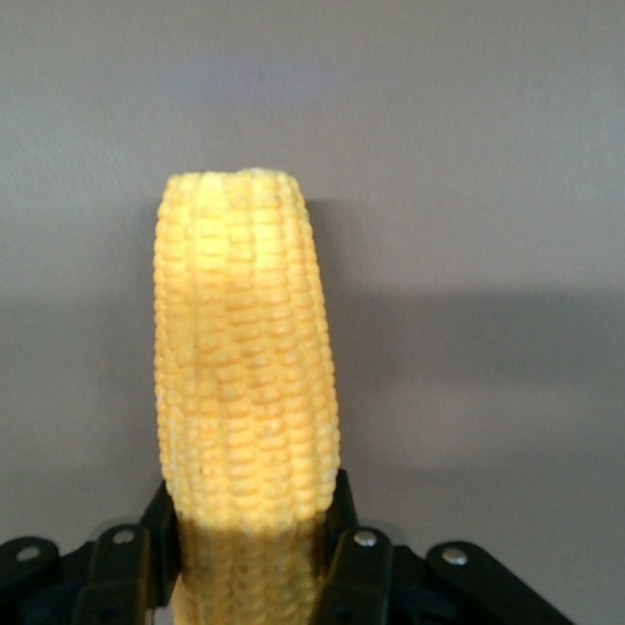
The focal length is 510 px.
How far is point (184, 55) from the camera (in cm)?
15.5
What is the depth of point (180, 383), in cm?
11.9
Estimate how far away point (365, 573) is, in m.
0.10
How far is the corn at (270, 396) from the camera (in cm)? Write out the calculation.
Actual size ≈ 4.5 cm
Edge pixels: (156, 404), (335, 393)
Size in pixels = sqrt((335 - 156)^2 + (404 - 393)^2) = 179 px
Depth = focal length * actual size / size in pixels = 510 * 4.5 / 179 = 12.8 cm
